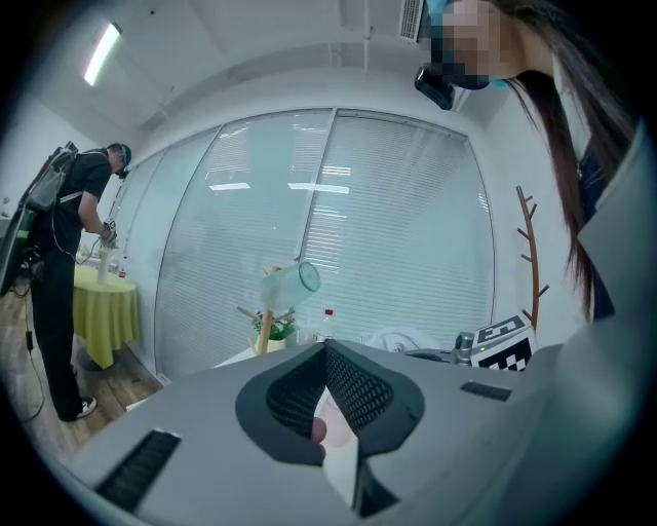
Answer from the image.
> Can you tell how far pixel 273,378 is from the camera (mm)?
Estimated at 58mm.
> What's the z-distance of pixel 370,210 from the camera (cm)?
74.9cm or so.
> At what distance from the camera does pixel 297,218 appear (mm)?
It's roughly 766mm from the lens.
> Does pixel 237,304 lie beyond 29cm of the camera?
yes
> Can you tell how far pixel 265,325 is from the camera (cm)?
Roughly 30.3cm from the viewpoint.
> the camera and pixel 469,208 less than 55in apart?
yes
